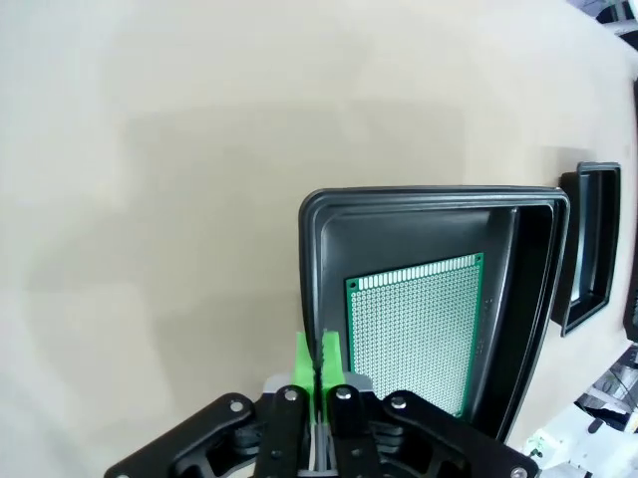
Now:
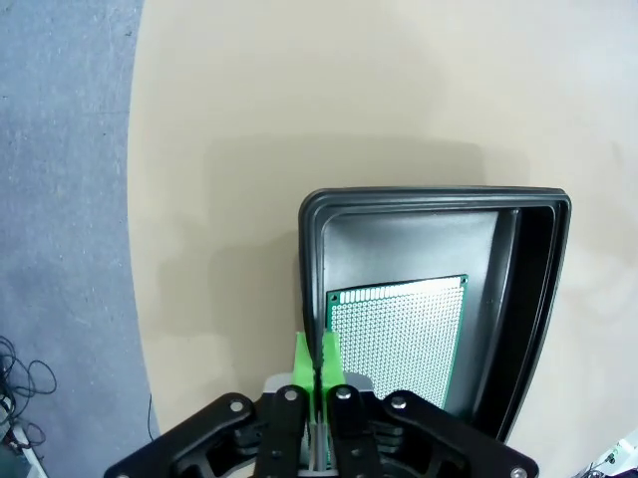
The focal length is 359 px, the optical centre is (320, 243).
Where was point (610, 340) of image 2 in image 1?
hidden
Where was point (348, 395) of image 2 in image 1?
on the gripper
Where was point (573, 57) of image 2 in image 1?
[120, 76]
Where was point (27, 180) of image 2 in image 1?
out of view
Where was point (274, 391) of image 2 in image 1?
on the gripper
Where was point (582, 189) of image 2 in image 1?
[158, 236]
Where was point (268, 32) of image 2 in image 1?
out of view
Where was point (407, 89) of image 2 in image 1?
out of view
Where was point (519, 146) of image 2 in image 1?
[40, 223]
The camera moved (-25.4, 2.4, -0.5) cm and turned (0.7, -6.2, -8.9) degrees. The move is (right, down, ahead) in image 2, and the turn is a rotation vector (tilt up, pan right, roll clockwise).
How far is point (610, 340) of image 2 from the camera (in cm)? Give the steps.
Match in image 1: hidden, so can't triangulate
Estimated depth ≈ 25.8 cm
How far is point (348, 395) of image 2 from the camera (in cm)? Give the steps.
Match in image 1: it moves with the camera, so can't triangulate
Estimated depth ≈ 10.6 cm
